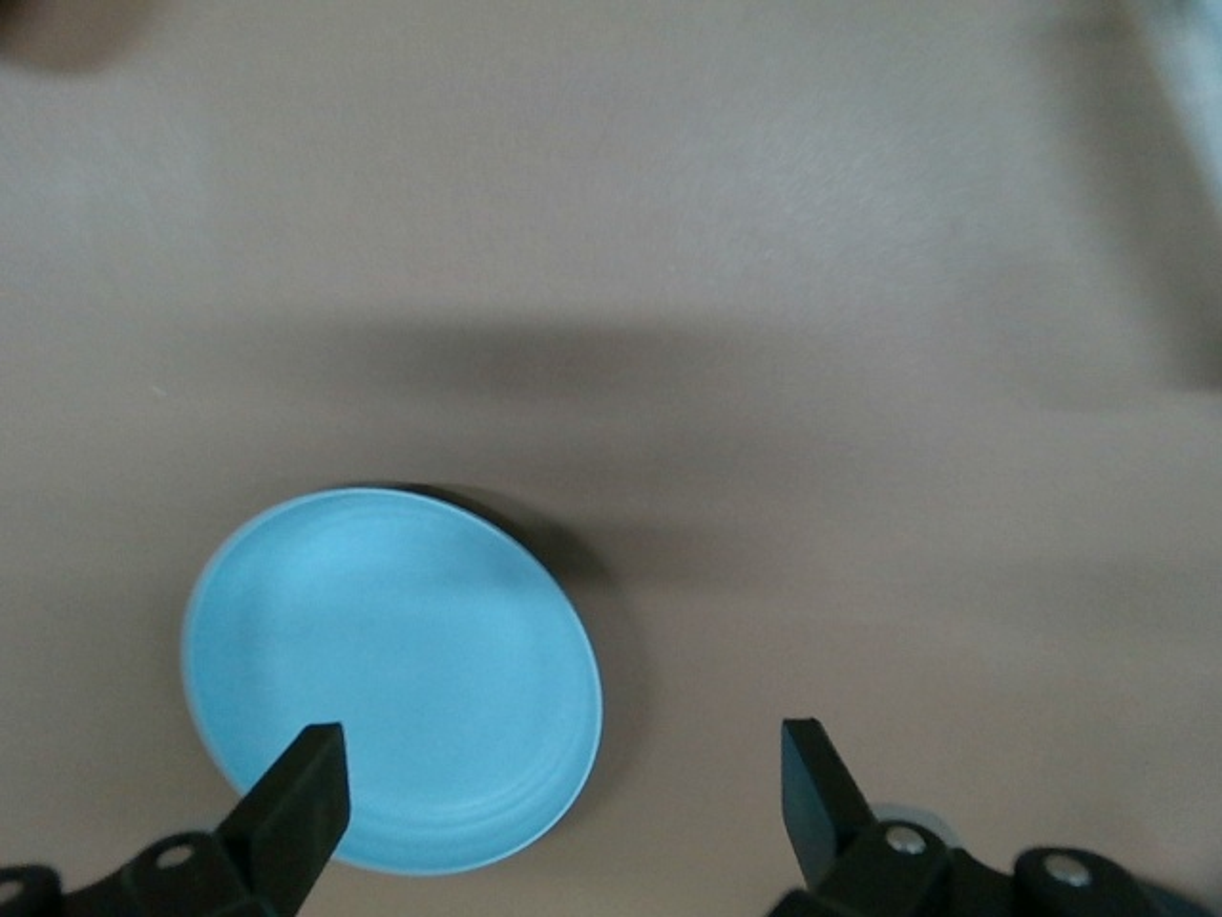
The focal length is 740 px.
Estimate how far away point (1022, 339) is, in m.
0.291
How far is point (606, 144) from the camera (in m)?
0.291
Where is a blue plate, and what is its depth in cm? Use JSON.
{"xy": [384, 612], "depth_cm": 35.3}
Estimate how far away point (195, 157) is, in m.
0.311
